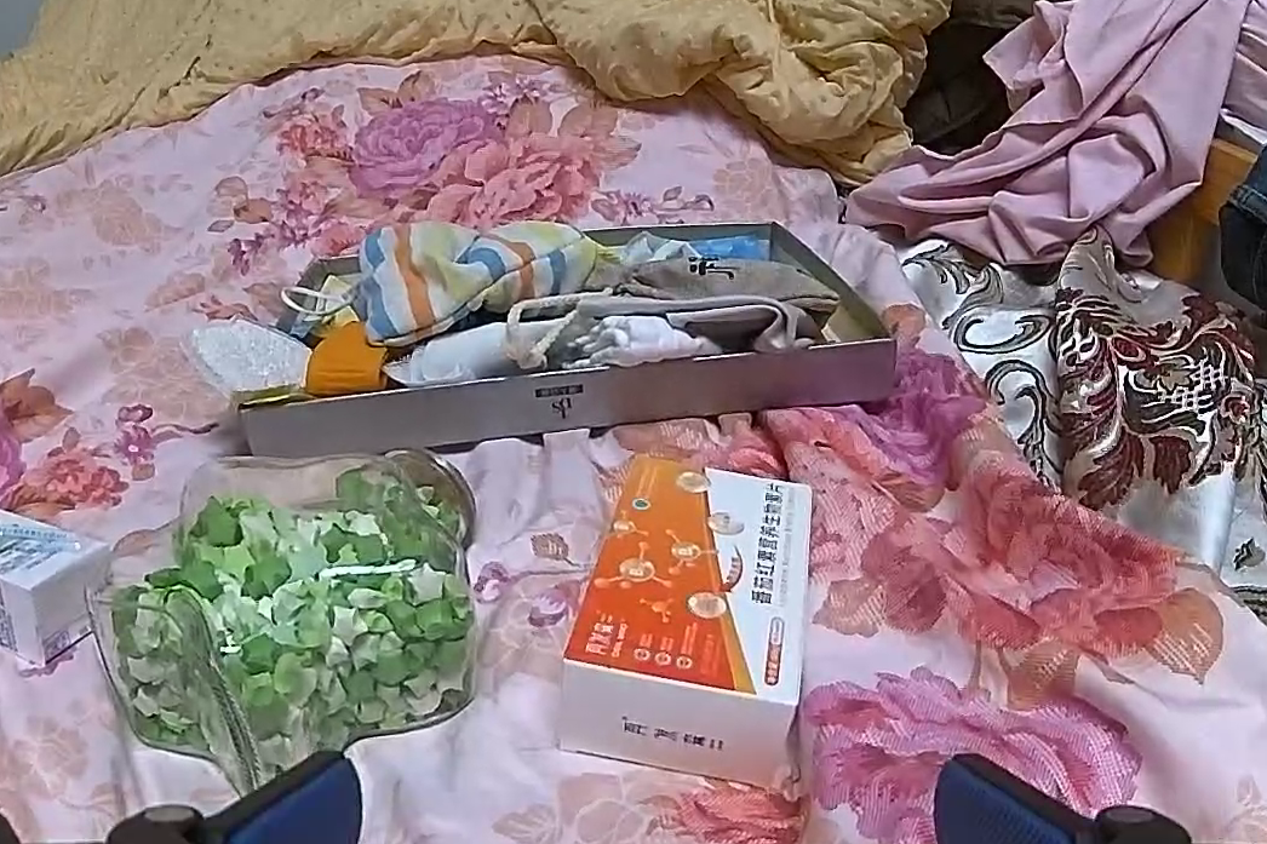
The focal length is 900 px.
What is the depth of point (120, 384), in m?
0.48
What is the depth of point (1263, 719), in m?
0.24
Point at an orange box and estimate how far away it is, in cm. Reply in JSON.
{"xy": [687, 641], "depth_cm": 29.6}
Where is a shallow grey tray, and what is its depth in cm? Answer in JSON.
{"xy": [849, 367], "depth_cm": 47.0}
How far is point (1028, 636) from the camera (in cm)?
29.1
